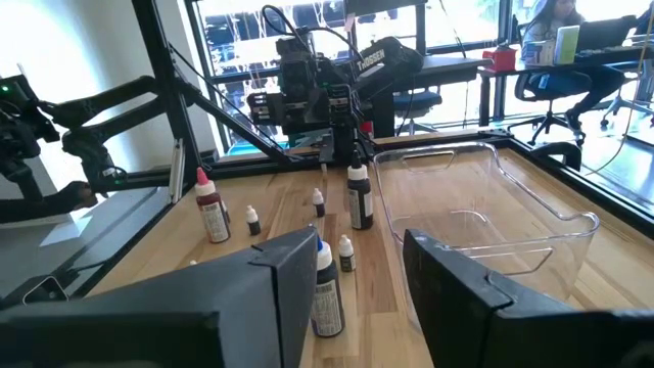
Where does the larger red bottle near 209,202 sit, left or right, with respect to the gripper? Left.
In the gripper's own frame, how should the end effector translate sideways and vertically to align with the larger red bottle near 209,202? 0.193 meters left, 0.142 meters down.
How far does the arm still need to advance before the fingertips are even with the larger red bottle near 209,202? 0.355 meters forward.
